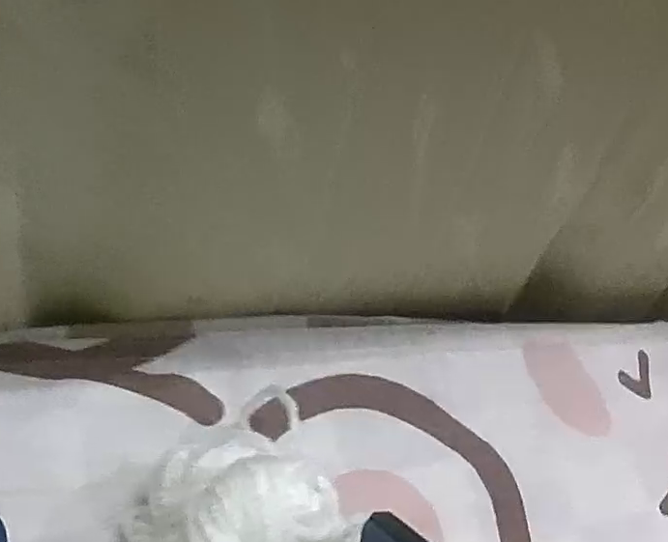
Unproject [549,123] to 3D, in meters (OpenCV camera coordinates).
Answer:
(0.069, -0.047, 0.220)

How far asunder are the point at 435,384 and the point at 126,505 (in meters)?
0.113

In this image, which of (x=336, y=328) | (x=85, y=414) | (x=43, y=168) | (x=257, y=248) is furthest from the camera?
(x=336, y=328)

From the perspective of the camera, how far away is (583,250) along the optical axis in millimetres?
277

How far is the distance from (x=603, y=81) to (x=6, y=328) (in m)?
0.205

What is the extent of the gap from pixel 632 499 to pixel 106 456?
18.6 cm

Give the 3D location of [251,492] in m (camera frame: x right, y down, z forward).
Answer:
(-0.017, 0.048, 0.150)

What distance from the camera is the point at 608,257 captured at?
285 mm

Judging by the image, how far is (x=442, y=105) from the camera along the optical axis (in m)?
0.203

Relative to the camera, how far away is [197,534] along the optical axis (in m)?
0.145

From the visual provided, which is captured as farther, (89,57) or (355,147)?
(355,147)

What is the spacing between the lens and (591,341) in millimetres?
284

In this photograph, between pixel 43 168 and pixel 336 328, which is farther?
pixel 336 328

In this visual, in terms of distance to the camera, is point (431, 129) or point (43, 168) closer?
point (43, 168)

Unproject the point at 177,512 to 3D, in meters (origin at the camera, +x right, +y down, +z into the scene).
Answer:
(-0.034, 0.054, 0.154)

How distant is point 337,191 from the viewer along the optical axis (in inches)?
8.51

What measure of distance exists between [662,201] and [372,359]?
13.6 cm

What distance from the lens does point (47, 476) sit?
0.607 ft

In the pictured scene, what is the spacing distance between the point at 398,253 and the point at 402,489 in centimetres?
7.8

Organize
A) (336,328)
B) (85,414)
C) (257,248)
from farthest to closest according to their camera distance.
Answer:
(336,328), (257,248), (85,414)

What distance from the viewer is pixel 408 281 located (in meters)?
0.258

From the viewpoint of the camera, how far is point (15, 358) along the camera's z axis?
206mm

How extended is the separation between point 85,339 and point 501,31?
0.155 metres
